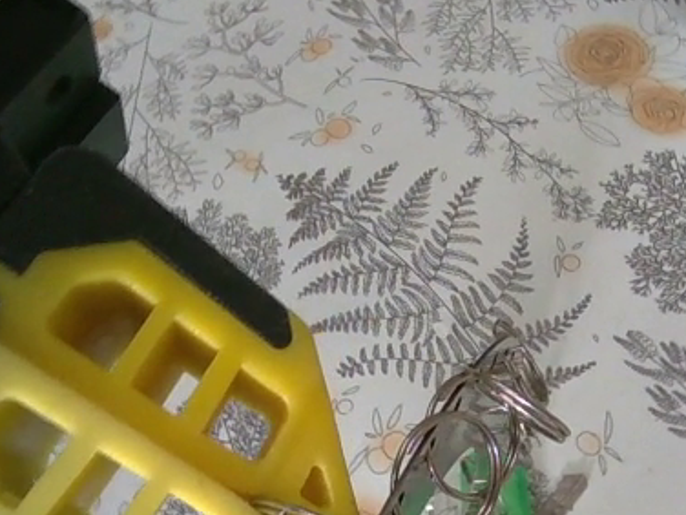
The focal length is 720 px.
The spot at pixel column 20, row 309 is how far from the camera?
approx. 8.4 cm
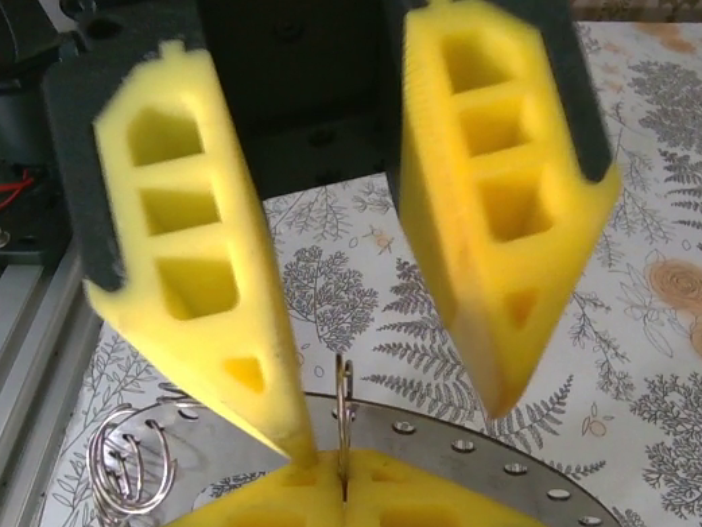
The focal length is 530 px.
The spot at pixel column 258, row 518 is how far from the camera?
approx. 7.0 cm
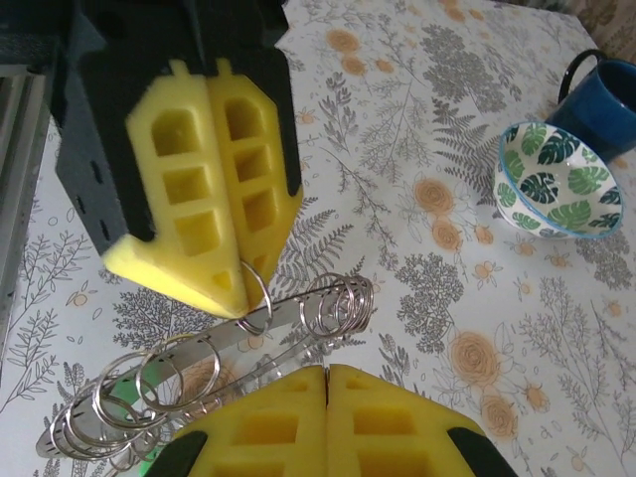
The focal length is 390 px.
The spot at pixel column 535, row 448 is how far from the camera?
approx. 27.2 cm
